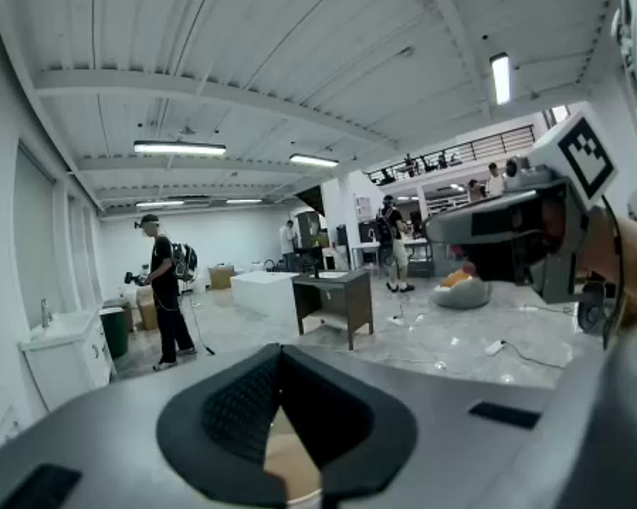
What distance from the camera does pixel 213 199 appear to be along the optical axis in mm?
5229

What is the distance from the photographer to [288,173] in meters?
4.86

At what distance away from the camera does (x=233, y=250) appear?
5.85 metres

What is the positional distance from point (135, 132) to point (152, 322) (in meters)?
3.18

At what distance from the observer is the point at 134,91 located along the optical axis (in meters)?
1.11

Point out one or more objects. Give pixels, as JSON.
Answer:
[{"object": "table", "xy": [292, 458]}]

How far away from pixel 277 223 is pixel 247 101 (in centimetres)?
452.8

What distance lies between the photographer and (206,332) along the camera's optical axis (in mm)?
2990

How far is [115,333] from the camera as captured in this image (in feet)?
6.50

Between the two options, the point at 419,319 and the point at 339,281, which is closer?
the point at 339,281

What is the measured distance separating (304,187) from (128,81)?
198.76 inches

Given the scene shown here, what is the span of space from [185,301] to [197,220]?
229.3cm

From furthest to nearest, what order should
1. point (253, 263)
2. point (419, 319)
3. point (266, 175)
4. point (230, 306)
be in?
1. point (253, 263)
2. point (266, 175)
3. point (230, 306)
4. point (419, 319)

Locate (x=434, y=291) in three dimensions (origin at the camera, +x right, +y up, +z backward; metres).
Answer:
(1.756, -0.561, -3.127)

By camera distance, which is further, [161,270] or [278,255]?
[278,255]

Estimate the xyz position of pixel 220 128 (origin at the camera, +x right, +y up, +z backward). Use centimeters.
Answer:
(-135.7, 182.9, -256.0)

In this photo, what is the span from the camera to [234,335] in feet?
9.43

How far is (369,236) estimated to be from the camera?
5.62 metres
